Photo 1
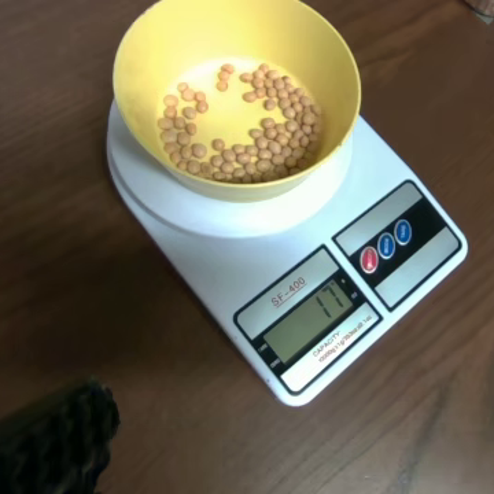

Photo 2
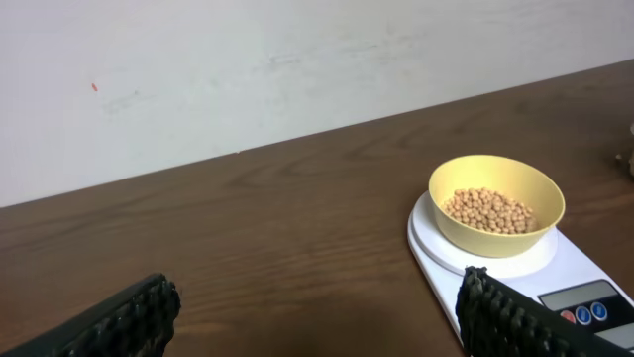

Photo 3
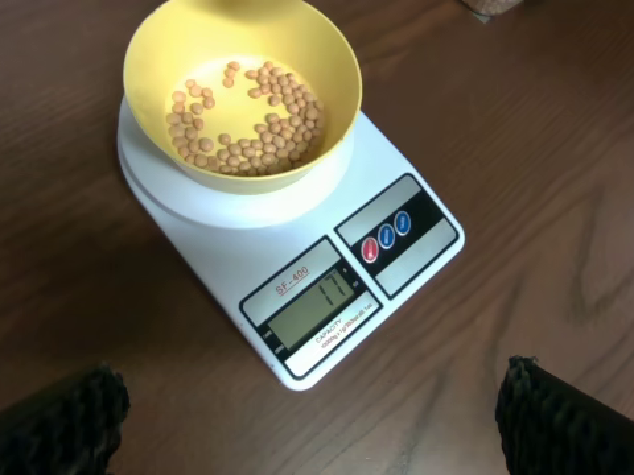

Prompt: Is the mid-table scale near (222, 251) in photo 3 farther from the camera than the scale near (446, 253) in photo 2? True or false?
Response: False.

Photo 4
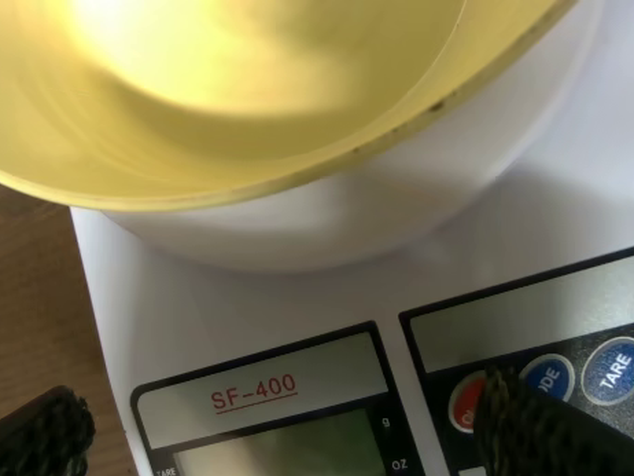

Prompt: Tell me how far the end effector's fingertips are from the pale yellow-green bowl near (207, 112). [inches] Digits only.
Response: 2.6

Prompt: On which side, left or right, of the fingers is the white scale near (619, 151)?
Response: right

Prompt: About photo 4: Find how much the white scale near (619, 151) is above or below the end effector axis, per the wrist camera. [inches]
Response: up 1.9

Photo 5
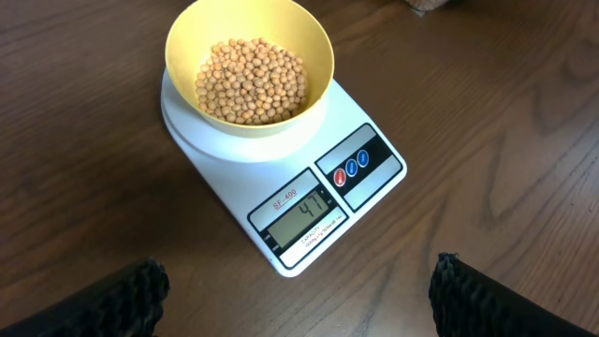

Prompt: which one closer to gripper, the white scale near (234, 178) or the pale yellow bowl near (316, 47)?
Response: white scale

